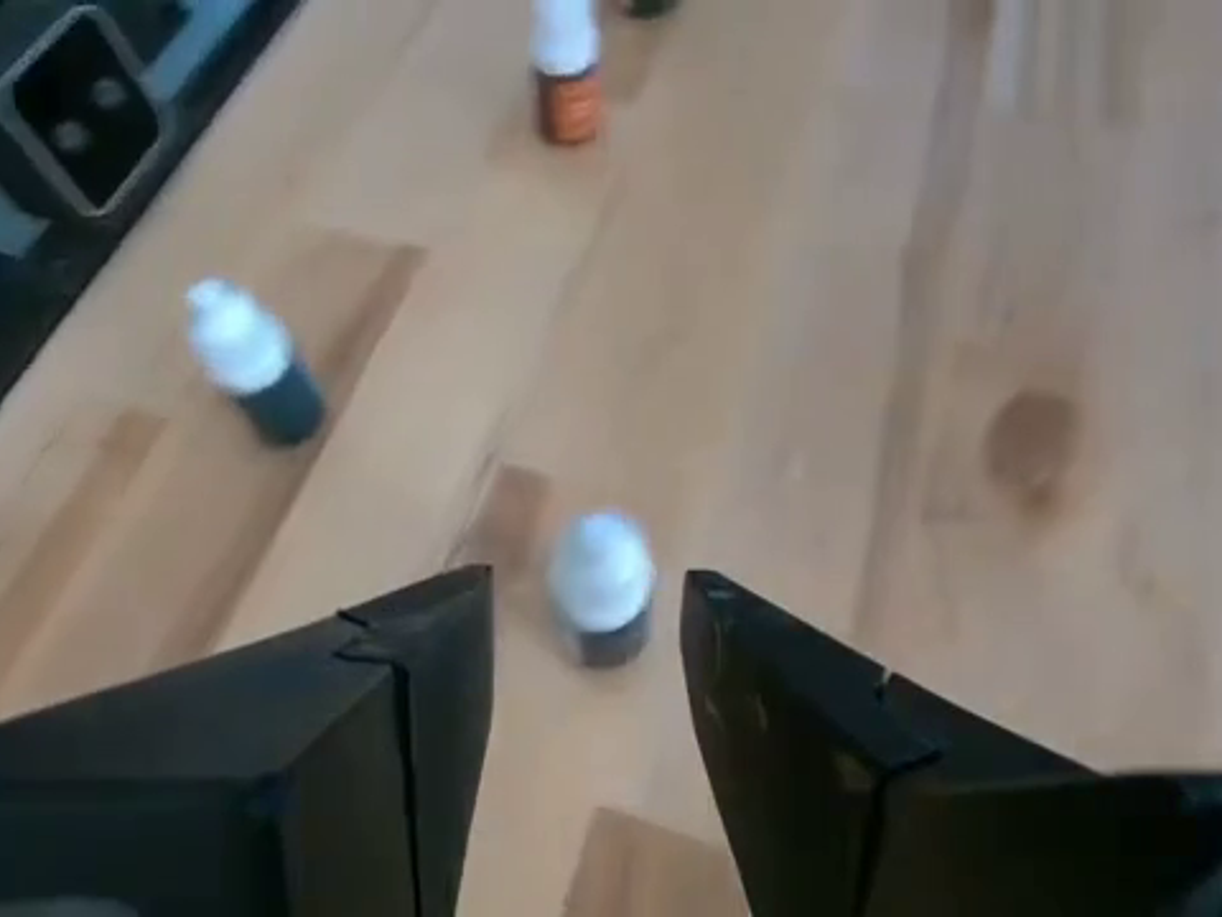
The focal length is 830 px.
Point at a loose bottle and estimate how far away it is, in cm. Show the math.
Position in the image: (599, 584)
Edges: (548, 588), (653, 588)
Apparent size = 653 − 548 = 105 px
Actual size ≈ 1.9 cm
Distance from the camera = focal length × actual size / apparent size = 830 × 1.9 / 105 = 15.0 cm
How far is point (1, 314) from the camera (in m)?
0.239
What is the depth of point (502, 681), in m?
0.171
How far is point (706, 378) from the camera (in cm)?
20.1
